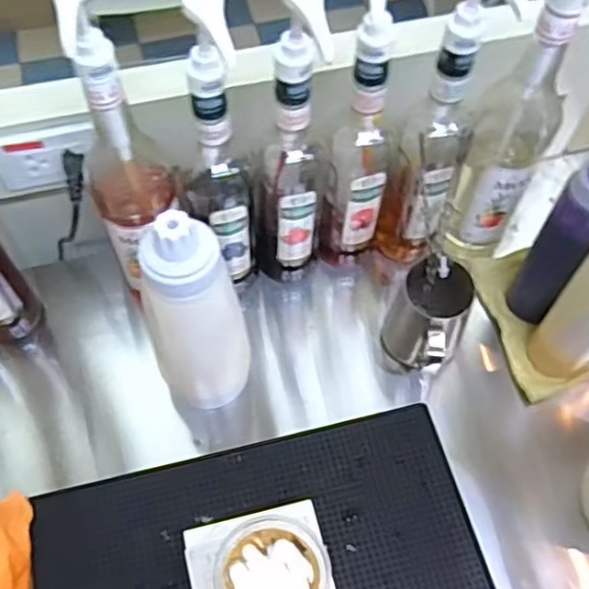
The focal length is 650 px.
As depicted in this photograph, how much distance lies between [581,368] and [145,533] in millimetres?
509

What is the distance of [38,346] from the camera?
83.2 cm

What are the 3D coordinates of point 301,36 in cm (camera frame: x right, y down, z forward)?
(0.5, -20.5, 55.2)

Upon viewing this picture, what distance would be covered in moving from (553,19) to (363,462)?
45.3 cm

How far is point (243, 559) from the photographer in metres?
0.516

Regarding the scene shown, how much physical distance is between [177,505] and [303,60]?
1.457ft

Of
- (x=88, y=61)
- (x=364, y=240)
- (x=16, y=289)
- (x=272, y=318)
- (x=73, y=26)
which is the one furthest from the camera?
(x=272, y=318)

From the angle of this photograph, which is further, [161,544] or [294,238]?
[294,238]

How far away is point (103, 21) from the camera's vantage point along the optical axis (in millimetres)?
1733

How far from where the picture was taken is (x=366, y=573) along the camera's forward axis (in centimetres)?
63.6

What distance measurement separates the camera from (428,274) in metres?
0.713

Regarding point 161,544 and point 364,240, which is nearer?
point 161,544

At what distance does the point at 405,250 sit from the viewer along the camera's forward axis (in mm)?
823

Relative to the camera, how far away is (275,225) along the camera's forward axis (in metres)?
0.728

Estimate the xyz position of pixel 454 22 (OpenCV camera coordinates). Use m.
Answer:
(0.135, -0.227, 0.586)

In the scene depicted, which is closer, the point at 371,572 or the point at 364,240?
the point at 371,572

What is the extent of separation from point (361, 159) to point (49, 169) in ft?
1.071

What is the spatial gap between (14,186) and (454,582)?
0.620 meters

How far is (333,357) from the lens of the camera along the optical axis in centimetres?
106.6

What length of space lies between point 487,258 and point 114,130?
0.473 m

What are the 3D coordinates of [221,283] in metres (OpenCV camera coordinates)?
(-0.064, -0.007, 0.571)

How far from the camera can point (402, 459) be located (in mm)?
693

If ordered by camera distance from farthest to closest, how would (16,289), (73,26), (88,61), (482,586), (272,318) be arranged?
(272,318) > (16,289) > (482,586) > (88,61) > (73,26)
